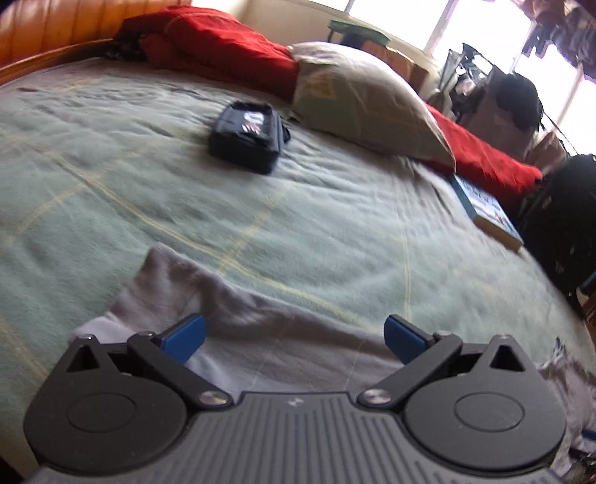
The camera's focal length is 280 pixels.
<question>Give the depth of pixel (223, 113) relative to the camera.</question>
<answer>36.1cm</answer>
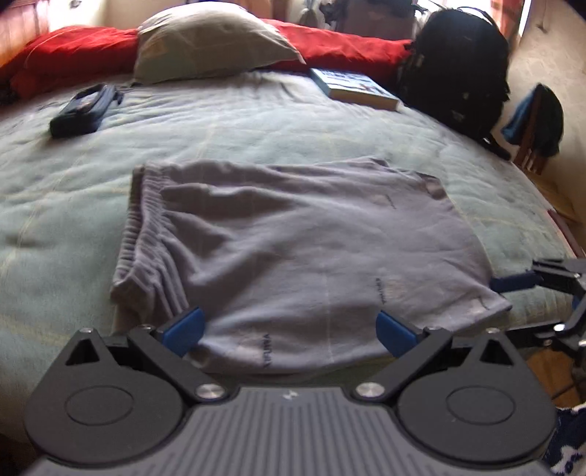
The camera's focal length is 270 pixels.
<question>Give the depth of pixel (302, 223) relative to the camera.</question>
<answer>19.3cm</answer>
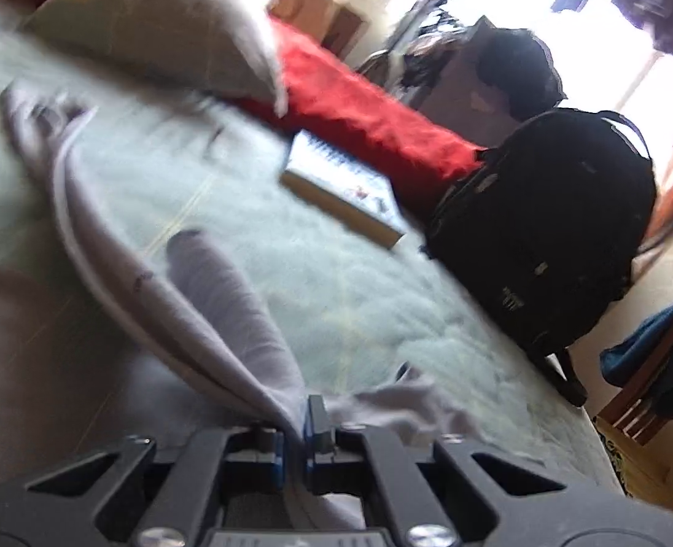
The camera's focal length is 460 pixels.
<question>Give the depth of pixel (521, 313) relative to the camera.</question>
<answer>70.1cm</answer>
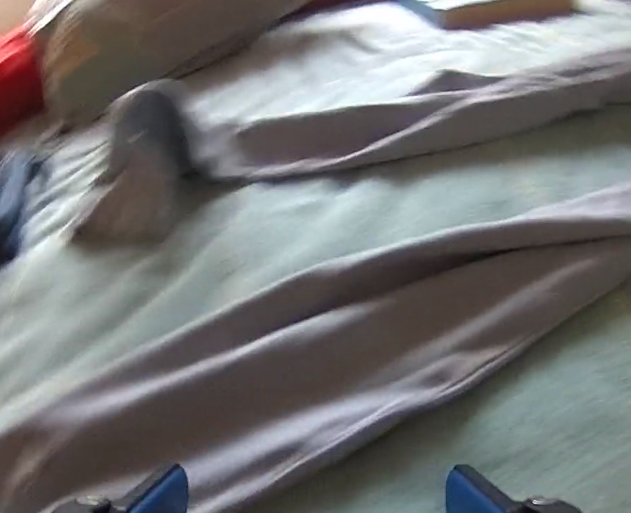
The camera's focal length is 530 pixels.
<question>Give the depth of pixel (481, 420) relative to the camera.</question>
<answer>16.5cm</answer>
